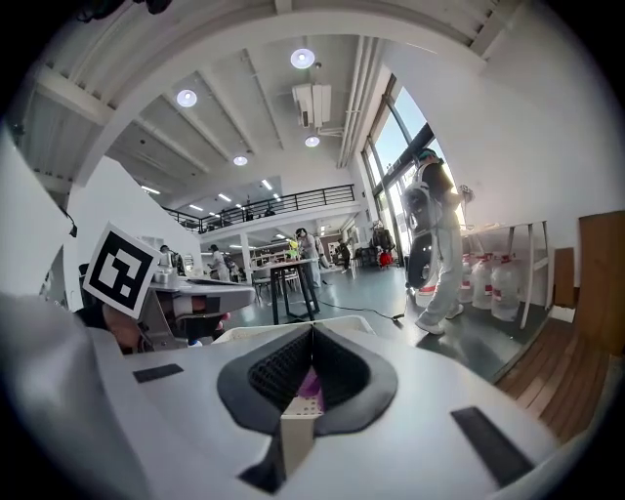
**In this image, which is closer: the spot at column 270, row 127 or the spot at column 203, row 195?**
The spot at column 270, row 127.

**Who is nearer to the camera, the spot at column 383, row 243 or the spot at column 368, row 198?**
The spot at column 383, row 243.

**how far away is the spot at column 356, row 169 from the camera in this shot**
5.15 meters.

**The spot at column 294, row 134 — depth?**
5.03 meters.

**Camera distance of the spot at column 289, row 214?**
5.92 meters.

